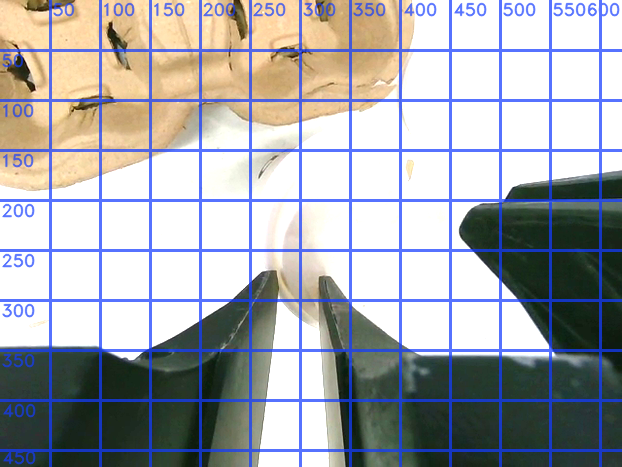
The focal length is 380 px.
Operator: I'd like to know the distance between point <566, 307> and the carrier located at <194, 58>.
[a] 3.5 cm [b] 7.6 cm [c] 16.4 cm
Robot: c
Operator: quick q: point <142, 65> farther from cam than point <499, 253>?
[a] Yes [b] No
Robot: a
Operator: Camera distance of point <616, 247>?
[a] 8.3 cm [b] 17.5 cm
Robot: a
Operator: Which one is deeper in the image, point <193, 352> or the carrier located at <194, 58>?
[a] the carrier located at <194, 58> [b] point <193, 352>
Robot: a
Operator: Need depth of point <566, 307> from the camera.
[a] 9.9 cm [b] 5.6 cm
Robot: a
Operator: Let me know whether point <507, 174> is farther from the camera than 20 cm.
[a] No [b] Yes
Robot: b
